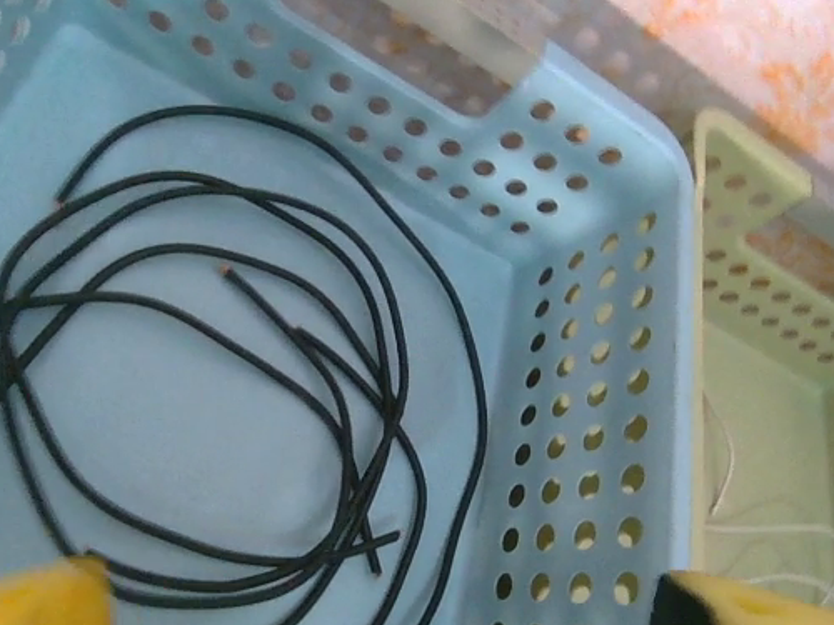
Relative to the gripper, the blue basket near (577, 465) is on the right.
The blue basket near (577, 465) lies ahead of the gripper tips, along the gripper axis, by 100 millimetres.
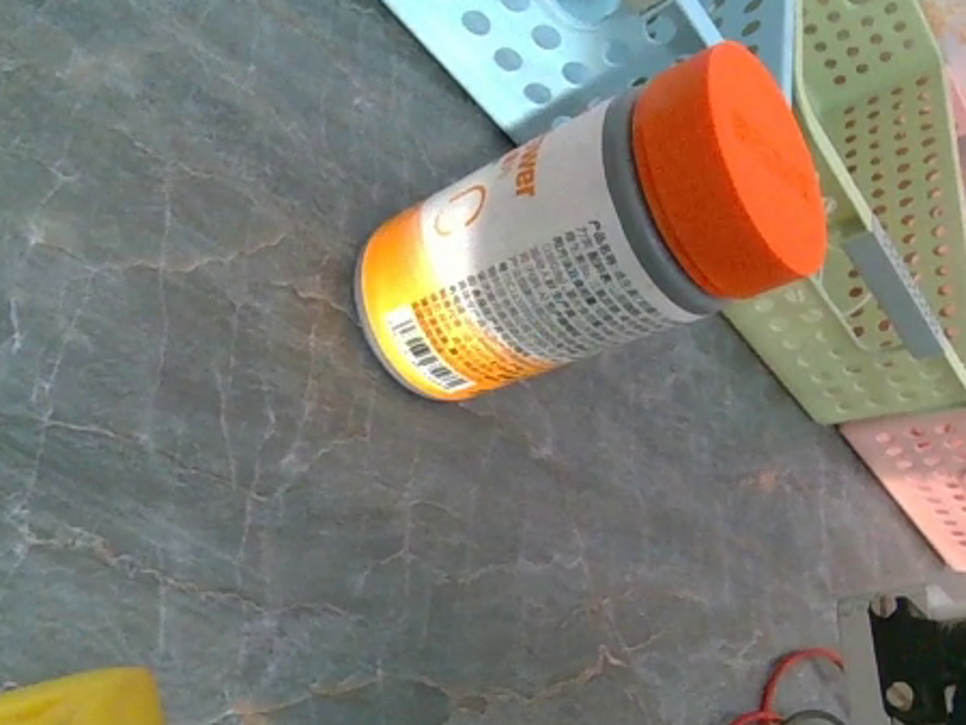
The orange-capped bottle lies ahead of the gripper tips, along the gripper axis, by 101 millimetres.
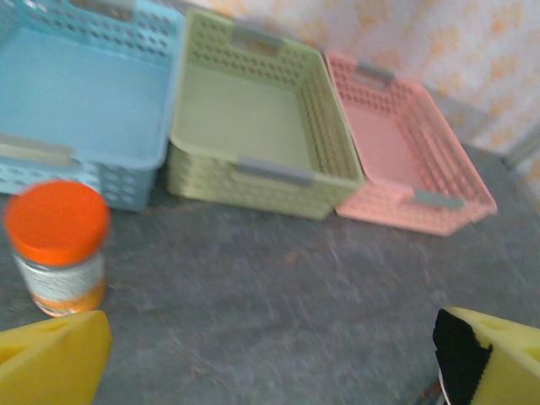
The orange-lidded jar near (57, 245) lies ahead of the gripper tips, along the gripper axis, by 83 millimetres.
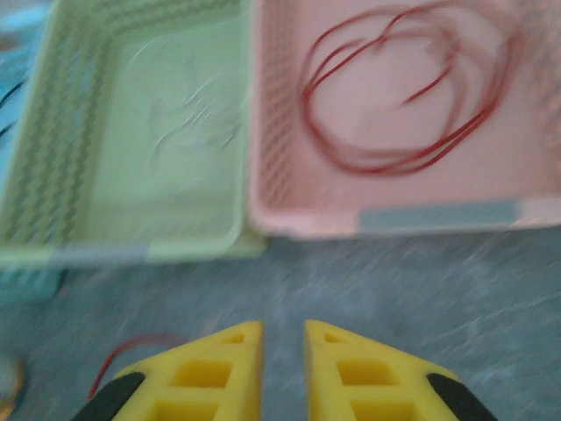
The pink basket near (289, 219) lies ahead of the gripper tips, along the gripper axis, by 108 millimetres.
